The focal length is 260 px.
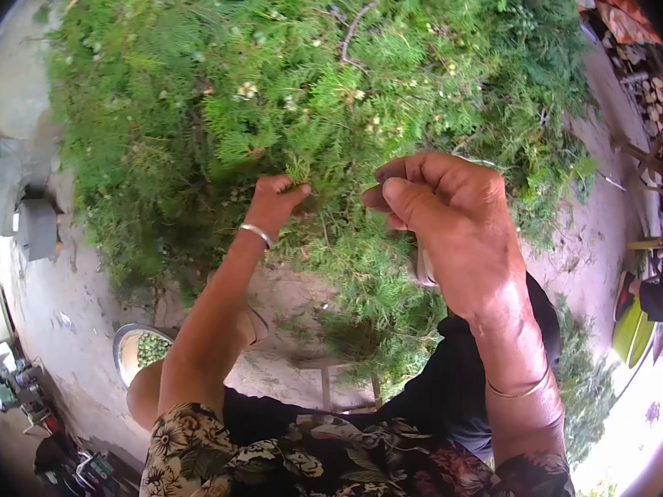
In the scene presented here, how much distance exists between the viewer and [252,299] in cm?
67.9

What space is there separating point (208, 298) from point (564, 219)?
96.9cm

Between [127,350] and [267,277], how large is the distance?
1.930 ft

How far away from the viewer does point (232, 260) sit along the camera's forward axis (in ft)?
1.010

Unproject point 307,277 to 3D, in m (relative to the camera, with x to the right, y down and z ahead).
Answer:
(-0.061, 0.075, 0.654)

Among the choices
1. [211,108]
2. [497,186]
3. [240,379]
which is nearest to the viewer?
[497,186]

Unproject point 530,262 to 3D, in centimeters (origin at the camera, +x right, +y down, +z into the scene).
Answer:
(60.9, 5.1, 60.4)

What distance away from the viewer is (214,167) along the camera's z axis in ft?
1.397

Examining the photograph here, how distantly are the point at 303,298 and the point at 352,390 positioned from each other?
323 millimetres

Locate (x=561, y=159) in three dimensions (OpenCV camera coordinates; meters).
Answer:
(0.765, -0.280, 0.540)

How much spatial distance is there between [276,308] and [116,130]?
1.954 ft

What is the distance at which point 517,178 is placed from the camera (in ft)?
1.740

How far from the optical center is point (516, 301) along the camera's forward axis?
0.111 metres

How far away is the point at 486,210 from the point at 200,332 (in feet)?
0.937

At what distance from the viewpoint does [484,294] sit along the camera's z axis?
0.113 m

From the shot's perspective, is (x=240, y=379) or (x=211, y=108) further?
(x=240, y=379)

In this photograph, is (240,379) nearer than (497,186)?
No

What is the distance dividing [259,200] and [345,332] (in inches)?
18.02

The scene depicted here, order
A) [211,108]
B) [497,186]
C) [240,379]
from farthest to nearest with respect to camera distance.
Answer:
[240,379] > [211,108] > [497,186]

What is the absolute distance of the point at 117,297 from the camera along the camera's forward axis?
704 millimetres

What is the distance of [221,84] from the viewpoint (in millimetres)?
336

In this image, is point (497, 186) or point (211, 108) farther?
point (211, 108)

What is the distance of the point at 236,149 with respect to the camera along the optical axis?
1.258ft
